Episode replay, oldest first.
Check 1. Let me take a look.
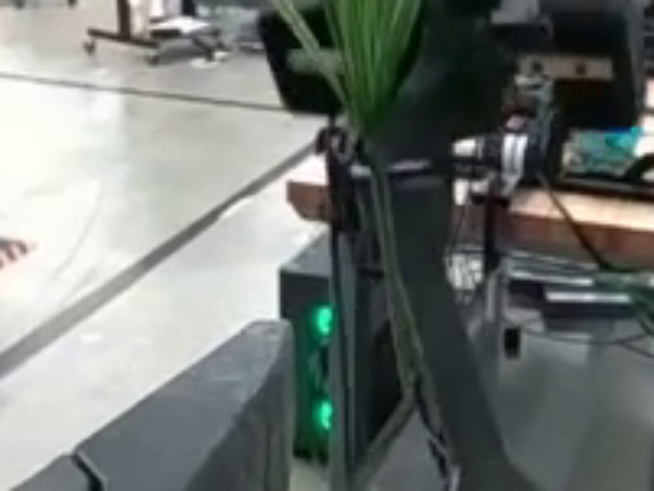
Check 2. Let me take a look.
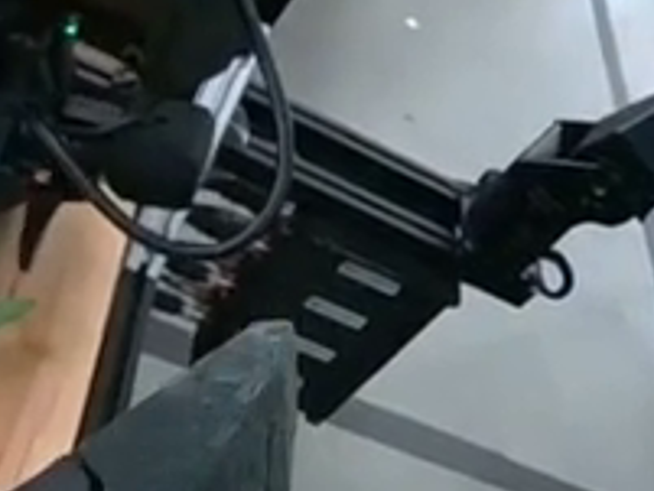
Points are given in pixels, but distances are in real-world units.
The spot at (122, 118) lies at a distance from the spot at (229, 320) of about 0.32 m.
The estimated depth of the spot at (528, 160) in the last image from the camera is 0.68 m.
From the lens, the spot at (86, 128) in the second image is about 0.47 m away.
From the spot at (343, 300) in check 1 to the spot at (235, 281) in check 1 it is 1.44 m.
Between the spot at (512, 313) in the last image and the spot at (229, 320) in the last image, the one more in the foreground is the spot at (229, 320) in the last image.
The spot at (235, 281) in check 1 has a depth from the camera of 3.33 m.
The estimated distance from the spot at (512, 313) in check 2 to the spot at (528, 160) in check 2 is 1.55 m.
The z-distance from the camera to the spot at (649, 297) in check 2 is 2.51 m.
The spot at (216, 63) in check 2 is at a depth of 0.42 m.
